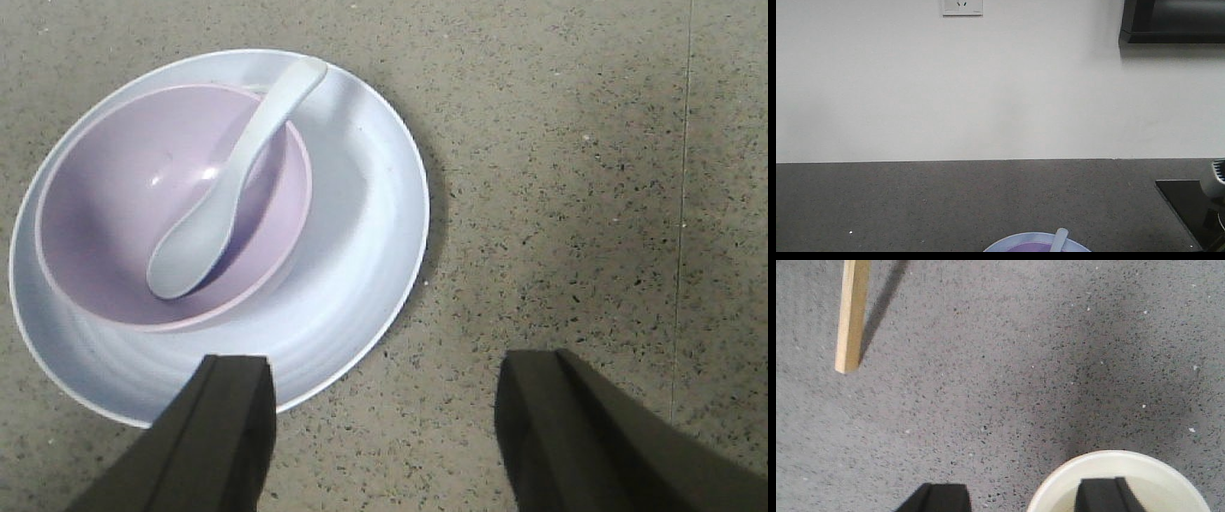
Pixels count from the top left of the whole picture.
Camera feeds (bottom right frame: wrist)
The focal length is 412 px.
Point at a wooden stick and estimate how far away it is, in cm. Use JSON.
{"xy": [854, 294], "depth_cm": 34.5}
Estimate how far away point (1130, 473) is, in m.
0.209
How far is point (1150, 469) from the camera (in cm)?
20.4
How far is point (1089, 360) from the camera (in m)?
0.354
